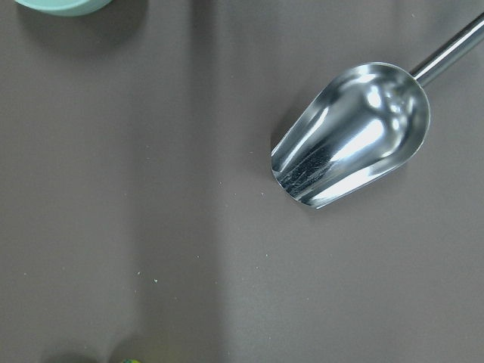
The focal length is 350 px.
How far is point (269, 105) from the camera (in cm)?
34.8
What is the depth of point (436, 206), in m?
0.346
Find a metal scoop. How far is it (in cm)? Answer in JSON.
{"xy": [351, 132], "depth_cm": 32.2}
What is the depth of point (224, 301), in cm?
36.3
